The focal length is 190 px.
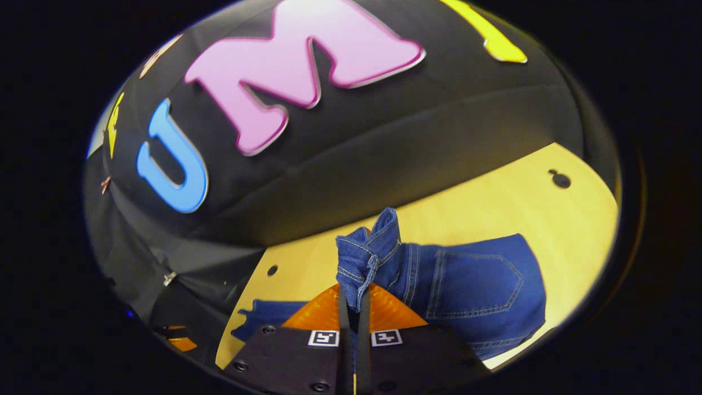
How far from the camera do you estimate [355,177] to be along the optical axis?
0.361m

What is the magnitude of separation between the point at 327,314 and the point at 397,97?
1.054 feet

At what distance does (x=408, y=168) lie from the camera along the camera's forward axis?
0.351 metres

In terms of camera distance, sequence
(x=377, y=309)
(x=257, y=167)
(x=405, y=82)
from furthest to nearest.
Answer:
(x=257, y=167) → (x=405, y=82) → (x=377, y=309)

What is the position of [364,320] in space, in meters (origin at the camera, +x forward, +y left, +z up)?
(0.073, -0.007, -0.072)

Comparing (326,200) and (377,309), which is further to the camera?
(326,200)

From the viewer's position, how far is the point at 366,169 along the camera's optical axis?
34.8 cm

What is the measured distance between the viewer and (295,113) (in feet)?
0.842

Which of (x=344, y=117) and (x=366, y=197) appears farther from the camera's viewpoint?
(x=366, y=197)

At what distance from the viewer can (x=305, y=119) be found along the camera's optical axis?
0.875 feet

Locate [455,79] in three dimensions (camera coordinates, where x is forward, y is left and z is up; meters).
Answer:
(0.216, -0.188, 0.241)

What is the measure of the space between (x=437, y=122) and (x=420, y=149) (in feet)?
0.229

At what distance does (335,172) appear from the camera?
34.9cm

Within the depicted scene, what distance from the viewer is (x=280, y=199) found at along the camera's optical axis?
38.9cm

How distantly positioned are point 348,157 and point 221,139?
255 mm

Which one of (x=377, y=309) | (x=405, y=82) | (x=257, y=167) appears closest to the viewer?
(x=377, y=309)

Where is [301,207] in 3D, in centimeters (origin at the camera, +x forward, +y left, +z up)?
(41.5, 11.6, -2.8)

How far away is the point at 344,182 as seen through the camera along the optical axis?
14.49 inches

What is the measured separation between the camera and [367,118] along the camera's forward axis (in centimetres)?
27.4

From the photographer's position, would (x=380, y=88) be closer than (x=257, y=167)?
Yes

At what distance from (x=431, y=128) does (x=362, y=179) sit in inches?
7.06

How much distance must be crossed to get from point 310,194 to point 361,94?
253 millimetres

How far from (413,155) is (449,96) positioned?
0.154 m
